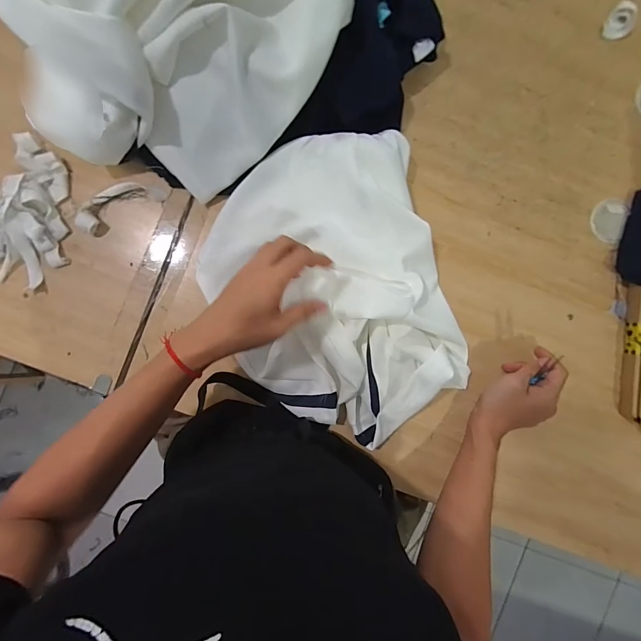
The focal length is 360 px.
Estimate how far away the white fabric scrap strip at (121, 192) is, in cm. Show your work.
Opposite edges: (77, 228), (154, 186)
True size: about 12.2 cm
Size in the image = sqrt((154 - 77)^2 + (228 - 186)^2) = 88 px
Depth = focal length * true size / size in the image = 360 * 12.2 / 88 = 49.9 cm
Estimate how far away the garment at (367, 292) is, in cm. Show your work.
Opposite edges: (285, 145), (374, 450)
True size: about 43.0 cm
Size in the image = sqrt((374 - 285)^2 + (450 - 145)^2) = 318 px
Depth = focal length * true size / size in the image = 360 * 43.0 / 318 = 48.7 cm
